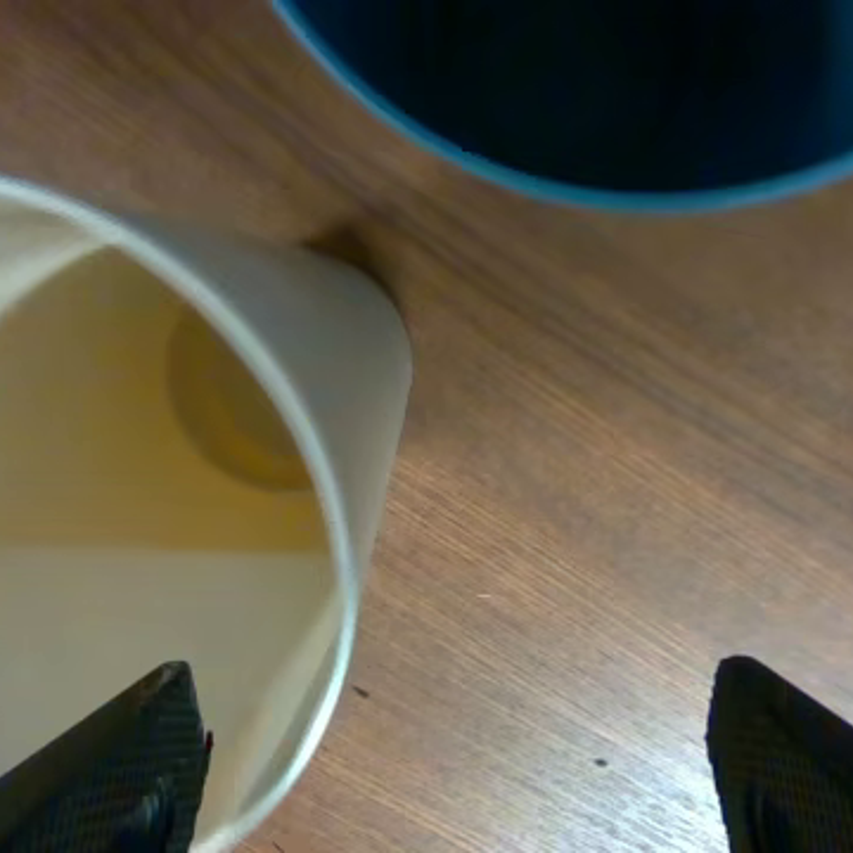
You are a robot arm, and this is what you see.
In the gripper frame, the vertical correction needed to align with the blue cup located at [633, 105] is 2.3 inches up.
With the gripper as reference, the blue cup located at [633, 105] sits to the right.
The blue cup located at [633, 105] sits 9.0 inches from the camera.
